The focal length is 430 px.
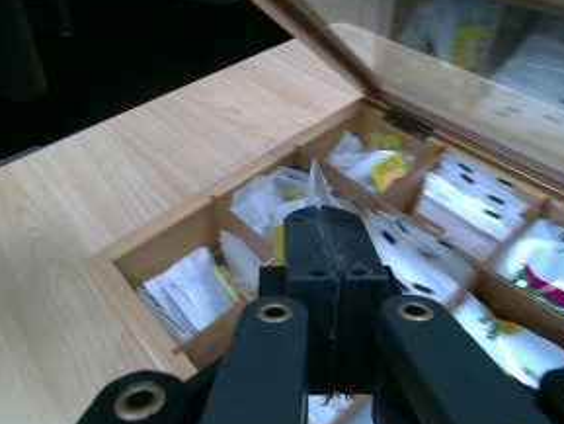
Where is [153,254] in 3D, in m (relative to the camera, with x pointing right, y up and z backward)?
(-0.074, -0.025, -0.243)

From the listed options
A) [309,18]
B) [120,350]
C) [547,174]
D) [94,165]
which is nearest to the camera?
[309,18]

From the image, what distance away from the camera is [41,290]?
12.00 inches

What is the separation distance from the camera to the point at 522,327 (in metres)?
0.204

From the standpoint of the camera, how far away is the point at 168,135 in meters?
0.425

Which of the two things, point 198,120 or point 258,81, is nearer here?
point 198,120

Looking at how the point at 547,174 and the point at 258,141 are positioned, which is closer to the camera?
the point at 547,174

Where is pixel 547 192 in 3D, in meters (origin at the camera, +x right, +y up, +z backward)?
(0.154, 0.011, -0.244)

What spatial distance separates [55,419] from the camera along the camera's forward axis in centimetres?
24.3

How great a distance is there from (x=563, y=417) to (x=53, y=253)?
1.141ft

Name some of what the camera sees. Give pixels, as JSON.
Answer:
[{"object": "tea bag", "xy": [317, 186]}]

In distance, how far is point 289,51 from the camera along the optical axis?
0.536 m

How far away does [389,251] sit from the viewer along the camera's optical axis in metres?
0.222

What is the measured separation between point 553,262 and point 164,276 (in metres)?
0.212

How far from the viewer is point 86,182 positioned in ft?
1.251

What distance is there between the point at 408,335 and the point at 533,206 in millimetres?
225

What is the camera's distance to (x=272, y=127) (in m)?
0.425

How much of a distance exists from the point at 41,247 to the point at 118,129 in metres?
0.154
